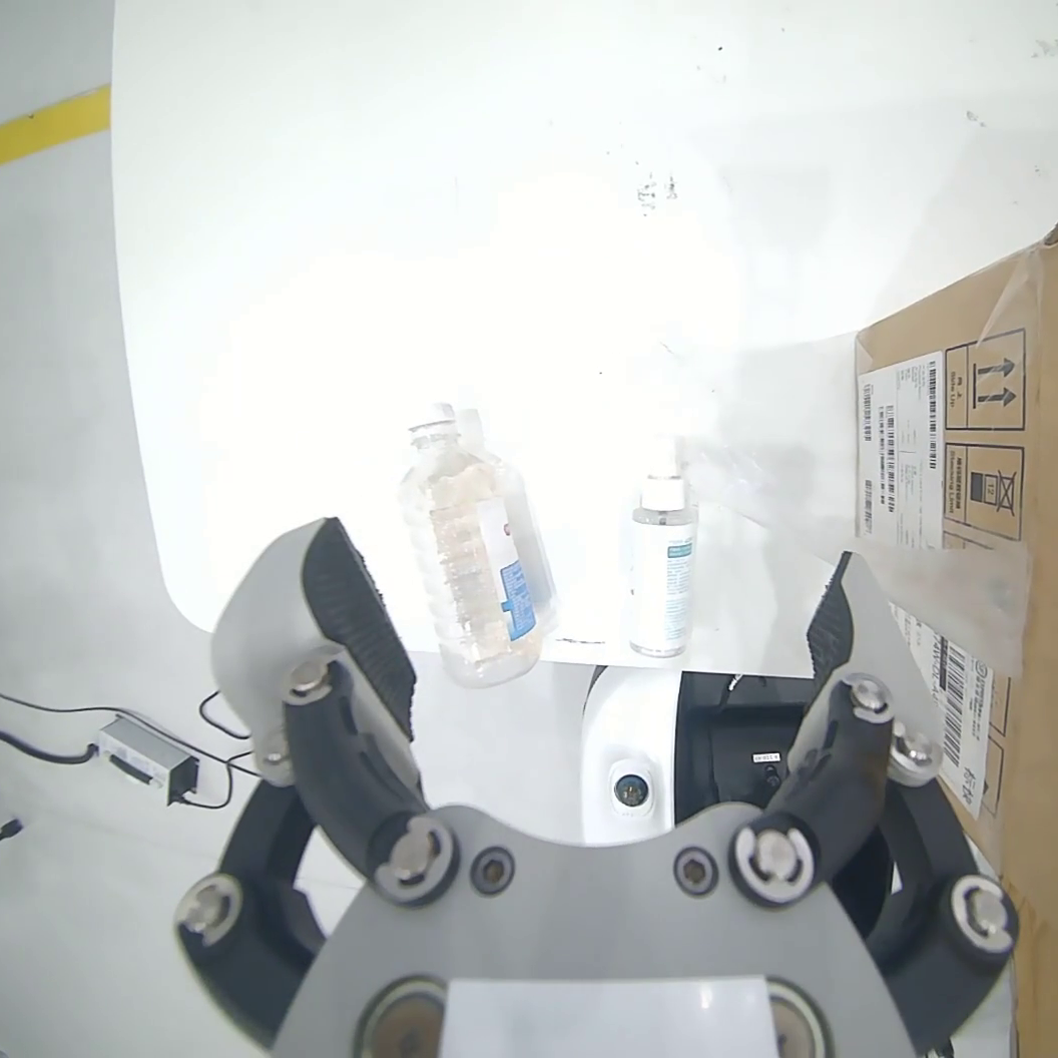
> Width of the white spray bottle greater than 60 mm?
No
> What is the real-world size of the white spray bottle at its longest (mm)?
Roughly 143 mm
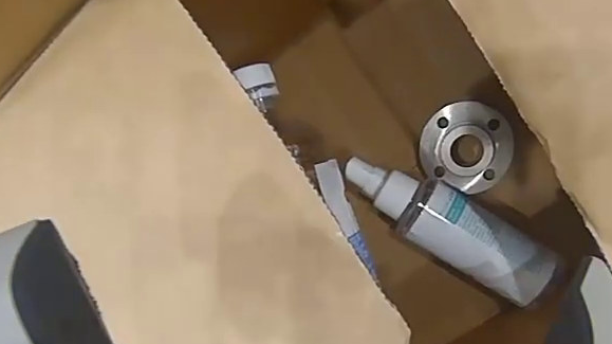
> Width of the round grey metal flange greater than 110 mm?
No
